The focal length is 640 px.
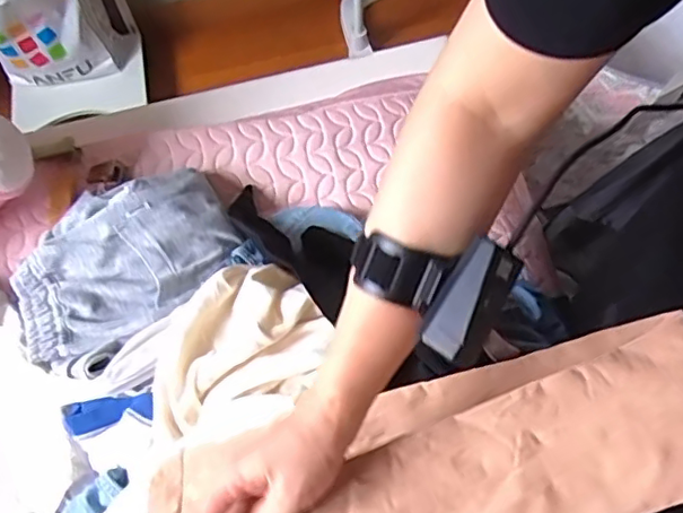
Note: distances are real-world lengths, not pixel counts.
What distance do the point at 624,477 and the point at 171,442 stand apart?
0.398 m

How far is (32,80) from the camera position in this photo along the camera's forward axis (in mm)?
1340

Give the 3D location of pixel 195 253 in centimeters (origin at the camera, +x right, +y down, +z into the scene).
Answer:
(-16.8, -0.3, 73.2)

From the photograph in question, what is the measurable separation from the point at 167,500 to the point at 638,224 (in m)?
0.478

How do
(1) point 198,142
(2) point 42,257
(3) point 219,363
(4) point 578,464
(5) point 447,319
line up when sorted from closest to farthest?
(5) point 447,319
(4) point 578,464
(3) point 219,363
(2) point 42,257
(1) point 198,142

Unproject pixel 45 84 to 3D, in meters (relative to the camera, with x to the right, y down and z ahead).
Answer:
(-0.634, -0.369, 1.362)

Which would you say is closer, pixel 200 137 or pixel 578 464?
pixel 578 464

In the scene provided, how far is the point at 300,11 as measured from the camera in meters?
1.573

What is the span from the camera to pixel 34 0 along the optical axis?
1.176 m

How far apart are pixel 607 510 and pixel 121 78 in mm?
1364

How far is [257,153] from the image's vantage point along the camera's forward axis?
0.833 m

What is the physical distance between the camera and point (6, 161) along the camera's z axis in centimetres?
67.4

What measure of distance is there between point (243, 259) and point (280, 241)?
0.051 metres

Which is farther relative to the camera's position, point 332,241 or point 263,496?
point 332,241

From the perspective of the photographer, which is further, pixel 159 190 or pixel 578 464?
pixel 159 190

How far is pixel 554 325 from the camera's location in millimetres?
733

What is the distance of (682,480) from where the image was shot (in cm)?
37.0

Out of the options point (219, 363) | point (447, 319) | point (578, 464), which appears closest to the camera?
point (447, 319)

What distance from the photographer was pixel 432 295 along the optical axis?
36.8 cm

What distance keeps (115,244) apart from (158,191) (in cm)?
8.0

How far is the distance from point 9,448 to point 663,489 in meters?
0.640

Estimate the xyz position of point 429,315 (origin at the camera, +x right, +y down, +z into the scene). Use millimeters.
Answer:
(50, 34, 361)

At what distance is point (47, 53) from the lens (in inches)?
51.16
